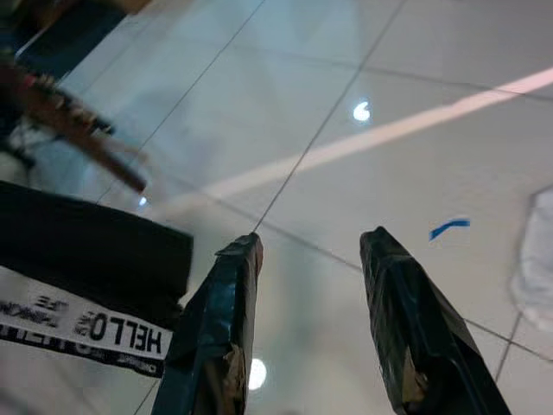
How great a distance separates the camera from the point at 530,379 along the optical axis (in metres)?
0.59

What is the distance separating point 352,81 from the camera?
1019mm

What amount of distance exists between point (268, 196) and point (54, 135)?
0.58 metres

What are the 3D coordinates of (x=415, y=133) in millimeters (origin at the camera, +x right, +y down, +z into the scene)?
(346, -179, 878)

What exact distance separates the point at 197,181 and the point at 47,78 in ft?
1.44

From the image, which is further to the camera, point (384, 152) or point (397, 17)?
point (397, 17)

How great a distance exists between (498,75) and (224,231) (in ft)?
2.63

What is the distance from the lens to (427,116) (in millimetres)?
891

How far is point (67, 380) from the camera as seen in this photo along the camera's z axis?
860mm

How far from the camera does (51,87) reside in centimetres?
83.4

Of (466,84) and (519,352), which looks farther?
(466,84)

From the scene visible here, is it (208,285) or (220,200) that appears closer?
(208,285)

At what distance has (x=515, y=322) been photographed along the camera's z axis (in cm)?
63.2

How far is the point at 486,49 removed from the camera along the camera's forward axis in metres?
0.93

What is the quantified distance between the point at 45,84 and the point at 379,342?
3.251 ft

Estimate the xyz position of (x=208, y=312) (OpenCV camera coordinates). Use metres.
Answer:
(-0.013, 0.021, 0.068)

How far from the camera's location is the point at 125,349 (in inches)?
12.14
